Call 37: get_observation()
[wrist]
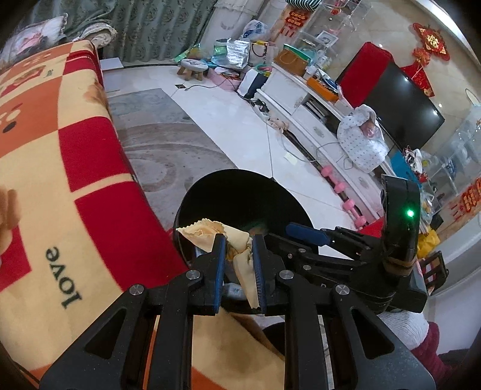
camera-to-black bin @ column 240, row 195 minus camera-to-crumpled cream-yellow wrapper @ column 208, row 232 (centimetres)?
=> 16.8
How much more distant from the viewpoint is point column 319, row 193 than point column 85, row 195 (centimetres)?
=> 108.5
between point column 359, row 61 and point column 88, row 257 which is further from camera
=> point column 359, row 61
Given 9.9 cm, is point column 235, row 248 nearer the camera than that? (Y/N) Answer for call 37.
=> N
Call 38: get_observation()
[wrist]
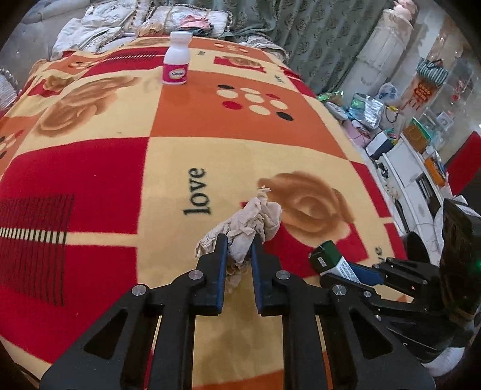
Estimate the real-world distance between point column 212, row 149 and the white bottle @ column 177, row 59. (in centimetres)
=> 20.5
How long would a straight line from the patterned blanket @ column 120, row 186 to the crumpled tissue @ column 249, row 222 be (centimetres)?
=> 13.1
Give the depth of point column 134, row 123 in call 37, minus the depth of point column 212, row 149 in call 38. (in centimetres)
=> 65.6
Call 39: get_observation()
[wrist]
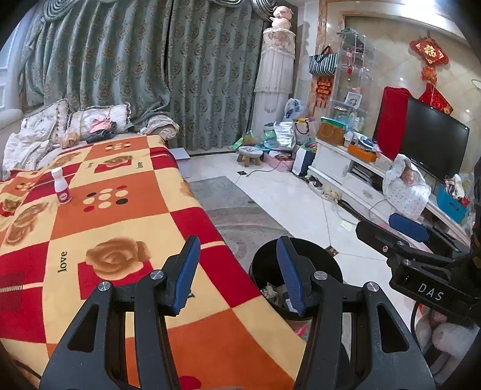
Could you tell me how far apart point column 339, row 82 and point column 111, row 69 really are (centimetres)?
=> 236.3
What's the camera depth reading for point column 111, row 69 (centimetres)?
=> 115.7
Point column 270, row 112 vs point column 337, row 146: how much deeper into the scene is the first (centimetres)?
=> 70.1
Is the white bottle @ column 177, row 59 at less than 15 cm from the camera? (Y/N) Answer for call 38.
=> N
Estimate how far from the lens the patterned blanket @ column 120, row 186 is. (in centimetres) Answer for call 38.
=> 15.5
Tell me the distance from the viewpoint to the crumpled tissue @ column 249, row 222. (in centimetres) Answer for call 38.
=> 11.6
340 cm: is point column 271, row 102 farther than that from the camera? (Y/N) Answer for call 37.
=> N
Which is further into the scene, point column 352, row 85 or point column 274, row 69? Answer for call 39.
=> point column 274, row 69
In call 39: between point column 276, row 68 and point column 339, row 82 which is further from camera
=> point column 276, row 68
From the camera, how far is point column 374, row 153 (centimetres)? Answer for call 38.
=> 149.4
